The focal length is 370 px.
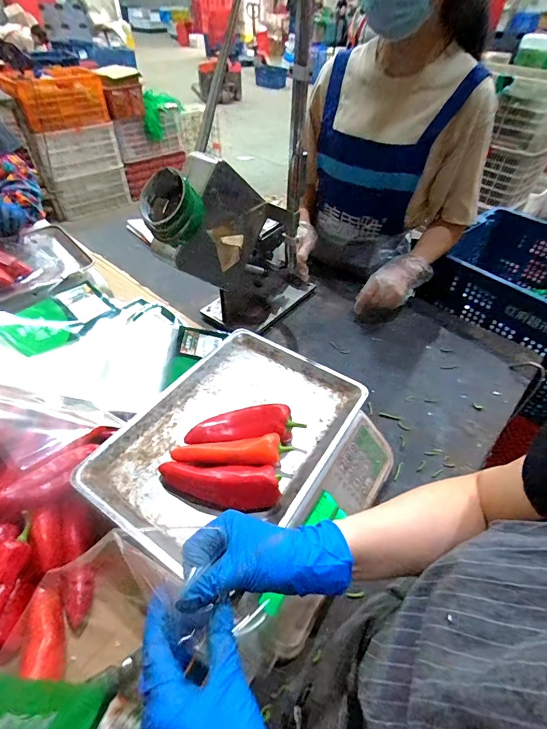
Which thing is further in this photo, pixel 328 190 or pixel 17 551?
pixel 328 190

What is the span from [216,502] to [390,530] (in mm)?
188

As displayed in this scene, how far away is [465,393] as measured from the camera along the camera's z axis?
2.344 feet

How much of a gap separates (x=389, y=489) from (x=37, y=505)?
0.484 metres

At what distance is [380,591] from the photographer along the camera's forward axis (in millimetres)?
431

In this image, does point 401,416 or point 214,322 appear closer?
point 401,416

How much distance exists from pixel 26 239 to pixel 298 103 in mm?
680

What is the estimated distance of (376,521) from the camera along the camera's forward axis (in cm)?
34.5

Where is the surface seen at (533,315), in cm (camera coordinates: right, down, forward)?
(57.3, -10.9, 80.7)

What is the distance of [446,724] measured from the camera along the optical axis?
203mm

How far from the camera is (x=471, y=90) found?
0.733 meters

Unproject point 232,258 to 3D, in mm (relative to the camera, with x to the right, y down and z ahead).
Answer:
(-74, -195, 672)

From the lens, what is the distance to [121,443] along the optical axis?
0.471m

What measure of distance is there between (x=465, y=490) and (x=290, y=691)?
0.960 ft

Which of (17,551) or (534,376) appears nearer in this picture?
(17,551)

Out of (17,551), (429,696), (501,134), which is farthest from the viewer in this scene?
(501,134)

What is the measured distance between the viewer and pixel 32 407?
1.727ft

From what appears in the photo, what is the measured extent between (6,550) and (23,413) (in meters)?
0.181

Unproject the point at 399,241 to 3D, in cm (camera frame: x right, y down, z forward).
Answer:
(31.7, -31.2, 92.6)

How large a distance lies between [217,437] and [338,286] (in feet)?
2.037

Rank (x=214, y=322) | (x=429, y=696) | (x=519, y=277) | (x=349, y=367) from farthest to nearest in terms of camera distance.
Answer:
(x=519, y=277), (x=214, y=322), (x=349, y=367), (x=429, y=696)

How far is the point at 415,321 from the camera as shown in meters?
0.879

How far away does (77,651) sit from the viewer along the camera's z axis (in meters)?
0.416
